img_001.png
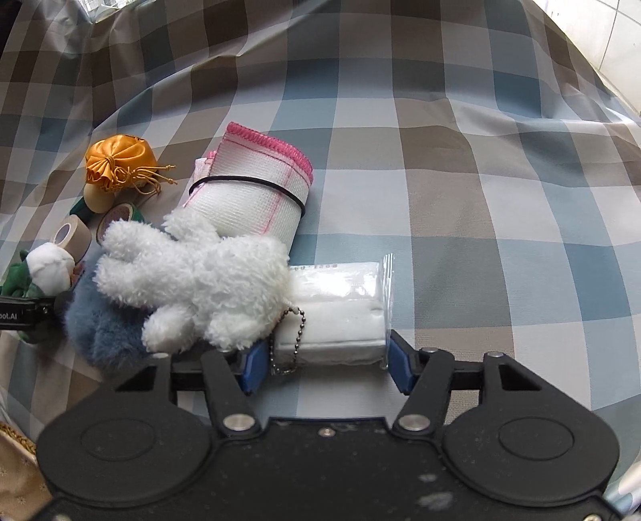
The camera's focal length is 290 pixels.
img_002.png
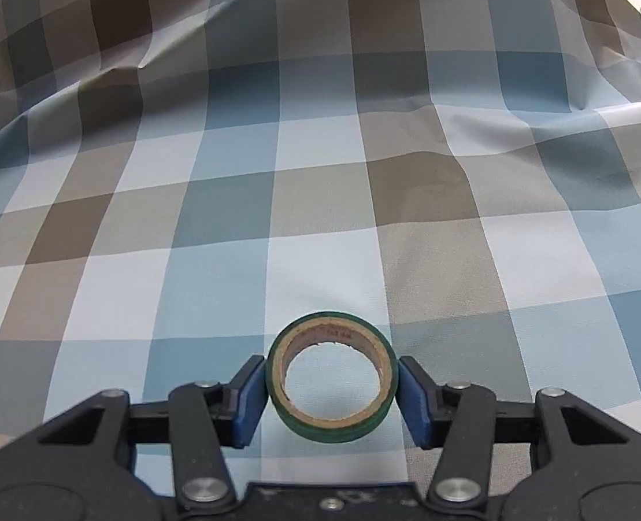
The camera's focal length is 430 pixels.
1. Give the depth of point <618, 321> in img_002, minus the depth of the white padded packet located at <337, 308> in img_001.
2.3 inches
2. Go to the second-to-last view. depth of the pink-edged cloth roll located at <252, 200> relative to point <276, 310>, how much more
1.5 inches
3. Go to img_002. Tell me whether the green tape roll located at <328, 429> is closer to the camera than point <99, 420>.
no
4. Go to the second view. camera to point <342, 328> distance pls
5.6 inches
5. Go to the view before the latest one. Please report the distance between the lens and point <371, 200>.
8.3 inches
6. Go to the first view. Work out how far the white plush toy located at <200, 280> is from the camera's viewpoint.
5.2 inches
